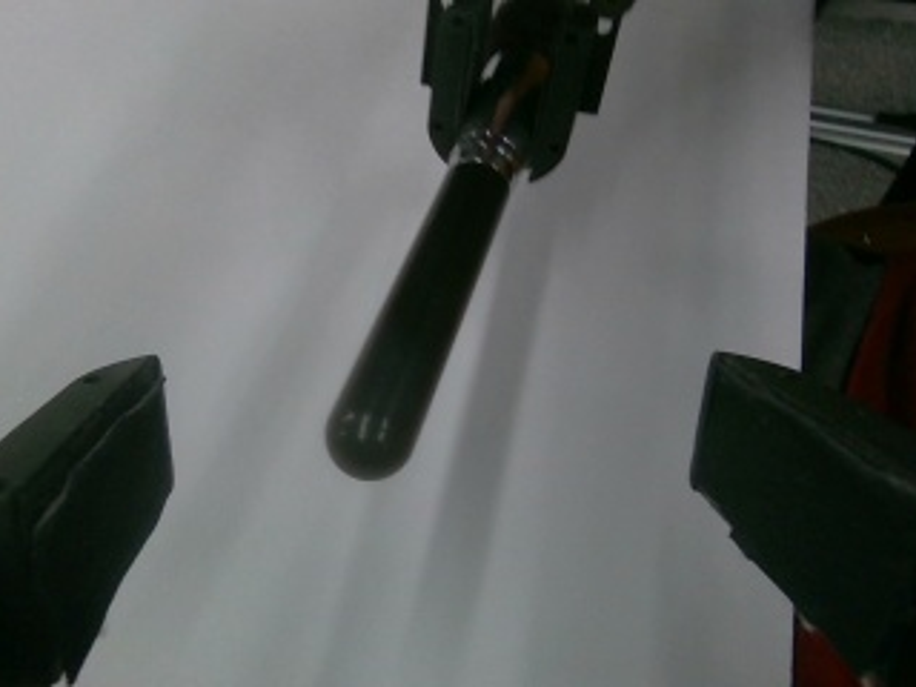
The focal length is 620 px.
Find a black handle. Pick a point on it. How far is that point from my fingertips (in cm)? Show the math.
Where the fingertips would meet: pixel (423, 384), depth ≈ 11.4 cm
Black handle: pixel (379, 410), depth ≈ 10.6 cm
Forward = object depth - fingertip depth = 10.6 - 11.4 = -0.8 cm
Right of the fingertips ≈ -0.8 cm
Down from the fingertips ≈ 0.4 cm
Distance = sqrt(forward^2 + right^2 + down^2) = sqrt((-0.8)^2 + (-0.8)^2 + 0.4^2) = 1.2 cm
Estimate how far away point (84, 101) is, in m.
0.281
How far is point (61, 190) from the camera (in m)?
0.256
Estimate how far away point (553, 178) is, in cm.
24.9
